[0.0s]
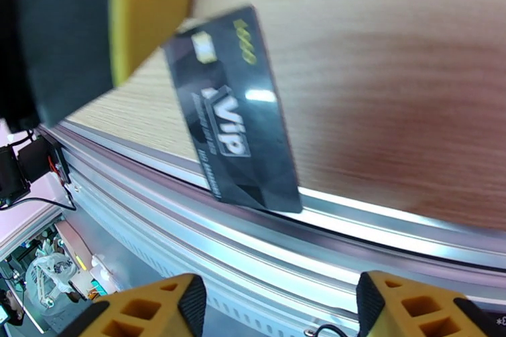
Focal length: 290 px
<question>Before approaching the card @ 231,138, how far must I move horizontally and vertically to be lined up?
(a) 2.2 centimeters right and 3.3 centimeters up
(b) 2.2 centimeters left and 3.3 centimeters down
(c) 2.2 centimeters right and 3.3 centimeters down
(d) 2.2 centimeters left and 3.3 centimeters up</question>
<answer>d</answer>
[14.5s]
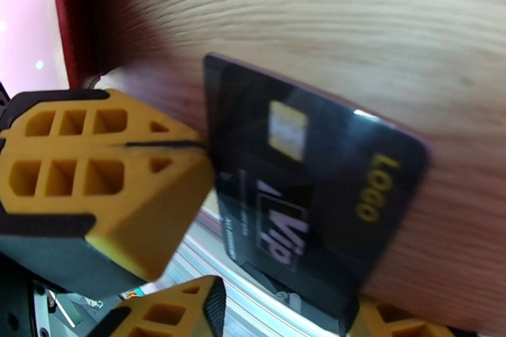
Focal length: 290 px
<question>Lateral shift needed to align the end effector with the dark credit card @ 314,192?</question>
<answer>0.5 centimeters right</answer>
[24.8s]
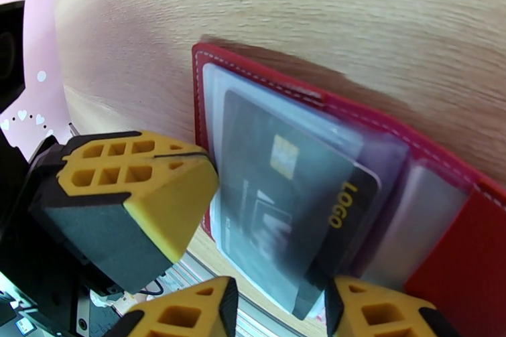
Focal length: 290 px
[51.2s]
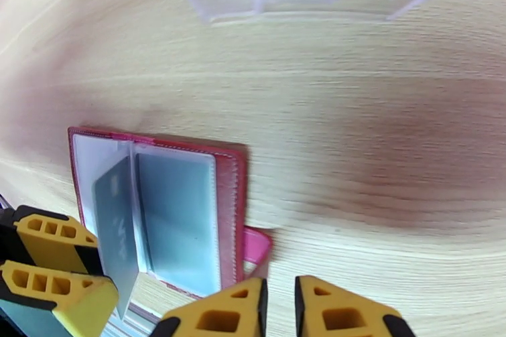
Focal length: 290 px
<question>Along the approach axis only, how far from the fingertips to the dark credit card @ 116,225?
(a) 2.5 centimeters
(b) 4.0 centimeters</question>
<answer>b</answer>
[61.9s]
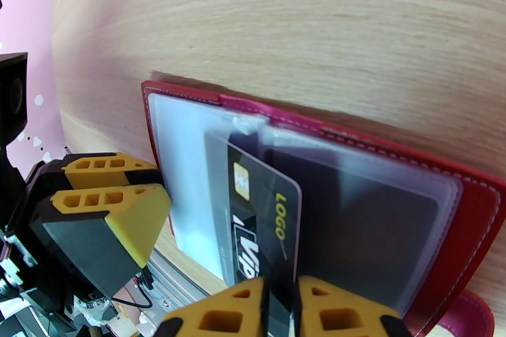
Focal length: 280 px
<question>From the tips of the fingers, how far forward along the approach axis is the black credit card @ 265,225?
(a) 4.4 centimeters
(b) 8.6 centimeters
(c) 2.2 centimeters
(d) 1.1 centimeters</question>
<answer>d</answer>
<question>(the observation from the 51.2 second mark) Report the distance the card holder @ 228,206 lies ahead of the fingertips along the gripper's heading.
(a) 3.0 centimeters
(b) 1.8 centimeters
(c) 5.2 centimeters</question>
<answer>c</answer>
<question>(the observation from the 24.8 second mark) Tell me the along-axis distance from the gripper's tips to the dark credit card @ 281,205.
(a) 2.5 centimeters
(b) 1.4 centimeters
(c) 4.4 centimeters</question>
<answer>b</answer>
